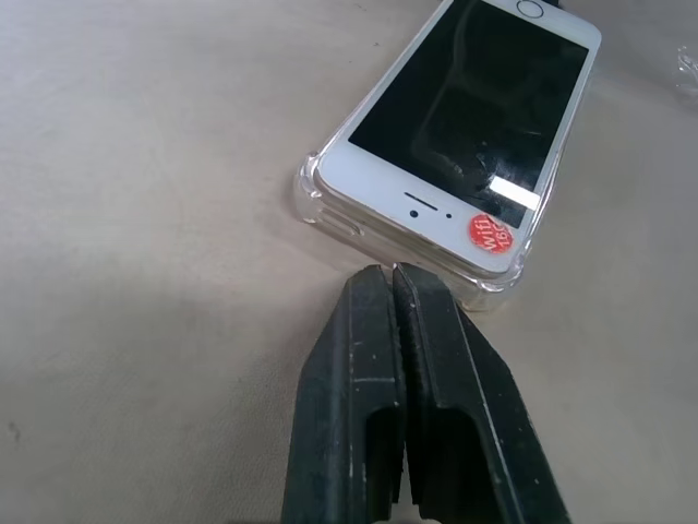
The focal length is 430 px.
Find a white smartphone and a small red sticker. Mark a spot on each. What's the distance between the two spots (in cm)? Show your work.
White smartphone: at (449, 150), depth ≈ 11.6 cm
Small red sticker: at (491, 235), depth ≈ 10.4 cm
Gap in the image plane ≈ 2.5 cm
Depth gap = 11.6 - 10.4 = 1.2 cm
Distance = sqrt(gap in the image plane^2 + depth gap^2) = sqrt(2.5^2 + 1.2^2) = 2.8 cm
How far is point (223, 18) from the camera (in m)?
0.14
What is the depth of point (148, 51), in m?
0.13
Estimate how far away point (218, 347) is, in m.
0.09
